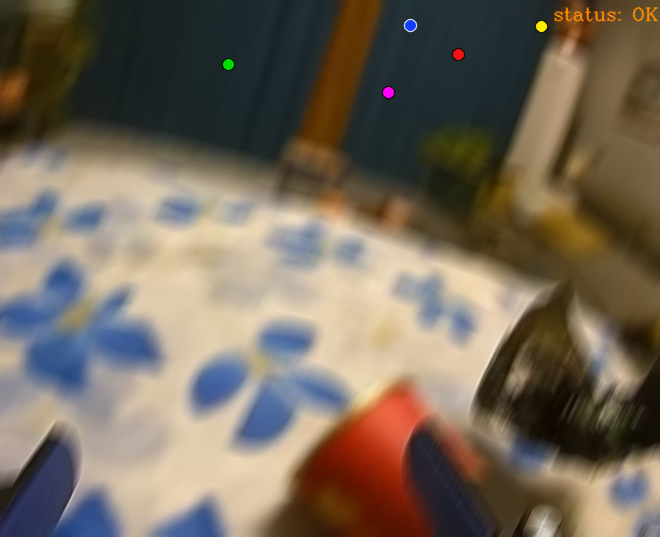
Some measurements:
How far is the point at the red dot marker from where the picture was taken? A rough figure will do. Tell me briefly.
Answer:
Roughly 3.0 m.
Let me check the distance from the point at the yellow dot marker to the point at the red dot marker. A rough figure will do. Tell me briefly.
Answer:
~0.8 m
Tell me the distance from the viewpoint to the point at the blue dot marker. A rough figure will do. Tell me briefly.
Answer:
Approximately 2.9 m.
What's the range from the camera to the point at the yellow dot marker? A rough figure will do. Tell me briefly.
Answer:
Around 2.9 m.
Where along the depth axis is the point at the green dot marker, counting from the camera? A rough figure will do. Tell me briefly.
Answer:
Somewhere near 2.8 m.
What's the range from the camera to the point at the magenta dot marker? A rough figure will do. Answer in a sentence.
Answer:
It's 3.1 m away.
